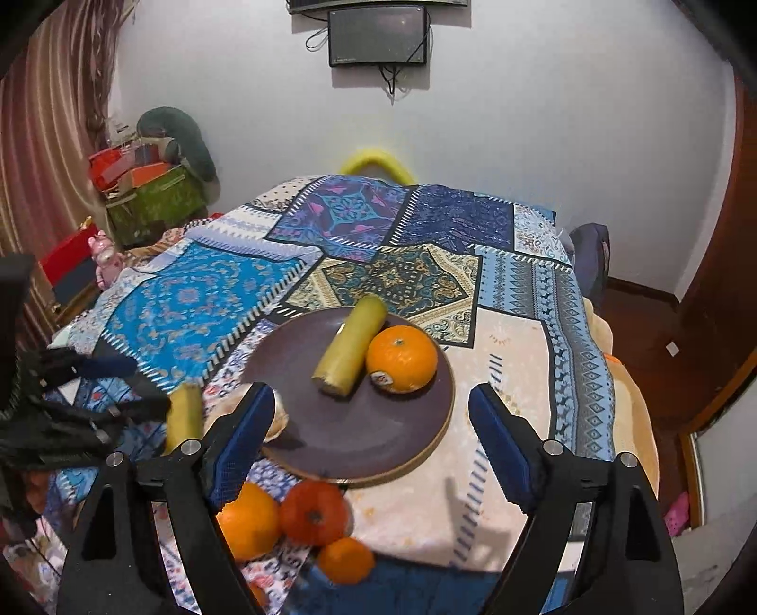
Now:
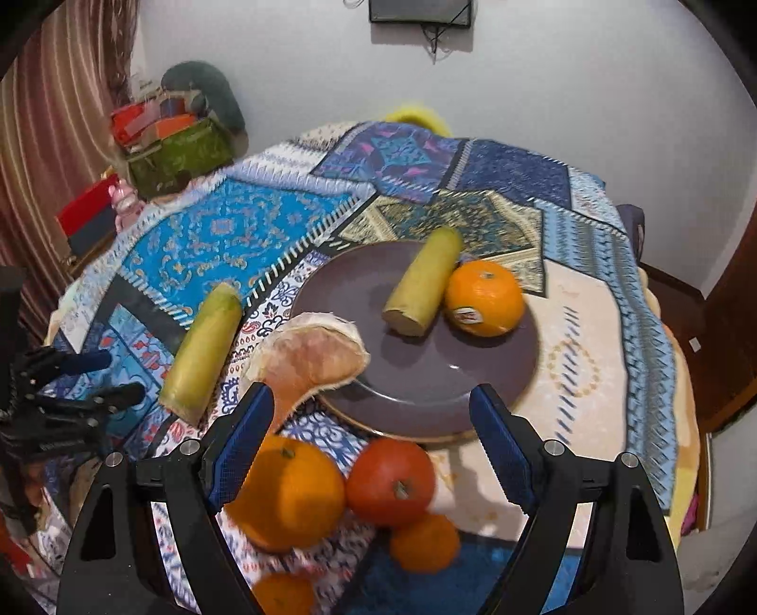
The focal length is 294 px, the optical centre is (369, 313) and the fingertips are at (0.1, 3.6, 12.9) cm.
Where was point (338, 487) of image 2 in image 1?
[273, 516]
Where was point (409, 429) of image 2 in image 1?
[331, 473]
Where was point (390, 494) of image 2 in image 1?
[310, 522]
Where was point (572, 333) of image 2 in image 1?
[494, 380]
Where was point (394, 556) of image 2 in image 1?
[322, 570]
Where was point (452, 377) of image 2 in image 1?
[371, 429]
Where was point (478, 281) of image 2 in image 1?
[390, 348]
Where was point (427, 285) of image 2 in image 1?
[348, 353]
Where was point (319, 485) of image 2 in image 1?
[259, 513]
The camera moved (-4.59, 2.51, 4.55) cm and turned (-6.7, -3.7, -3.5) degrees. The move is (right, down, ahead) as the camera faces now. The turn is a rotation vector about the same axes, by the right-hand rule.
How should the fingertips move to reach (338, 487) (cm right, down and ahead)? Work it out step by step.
In image 1: (273, 516)
Lens distortion: too large to triangulate
Depth: about 12.5 cm
Right of the camera: about -1.6 cm
Down from the camera: about 8.5 cm
Offset = (right, down, depth) - fingertips = (-1.6, 8.5, 12.5) - (0.1, 3.6, 12.9) = (-1.7, 4.9, -0.4) cm
Would the fingertips close on that exact spot? no
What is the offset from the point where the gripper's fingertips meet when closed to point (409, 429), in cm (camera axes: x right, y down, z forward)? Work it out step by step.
In image 1: (331, 473)
Lens distortion: too large to triangulate
Depth: about 16.2 cm
Right of the camera: about 2.4 cm
Down from the camera: about 6.8 cm
Offset = (right, down, depth) - fingertips = (2.4, 6.8, 16.2) - (0.1, 3.6, 12.9) = (2.3, 3.2, 3.3) cm
Would the fingertips close on that exact spot? no
